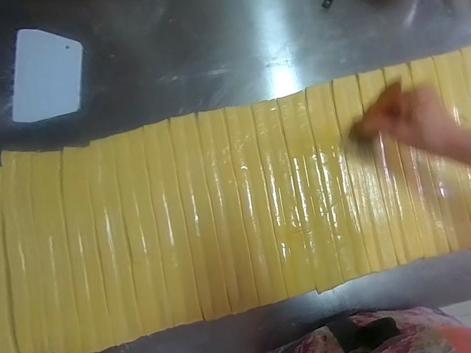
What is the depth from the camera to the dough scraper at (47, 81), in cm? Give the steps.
Edges: (37, 29), (37, 121)
True span parallel to the image plane ~ 14.9 cm
Span in pixels = 121 - 29 = 92 px
Focal length ~ 300 px
Depth = focal length * true span / span in pixels = 300 * 14.9 / 92 = 48.6 cm
